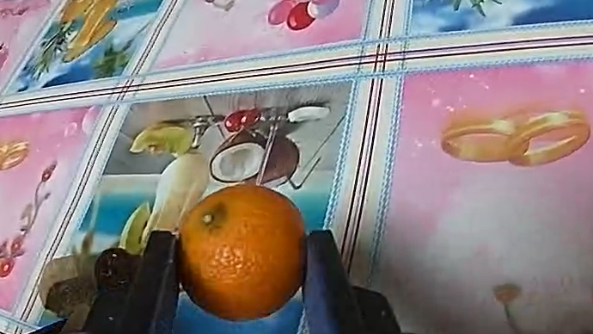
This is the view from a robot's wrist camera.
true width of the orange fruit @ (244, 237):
28 millimetres
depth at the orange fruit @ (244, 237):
110 millimetres
